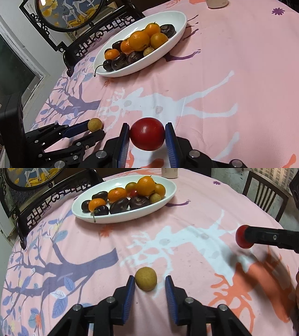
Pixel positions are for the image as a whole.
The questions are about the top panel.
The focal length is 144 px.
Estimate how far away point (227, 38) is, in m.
0.21
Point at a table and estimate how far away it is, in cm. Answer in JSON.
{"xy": [212, 40], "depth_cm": 23.2}
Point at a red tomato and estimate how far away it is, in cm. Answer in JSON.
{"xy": [147, 133], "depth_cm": 11.3}
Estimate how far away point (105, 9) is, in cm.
113.4
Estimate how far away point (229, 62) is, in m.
0.18
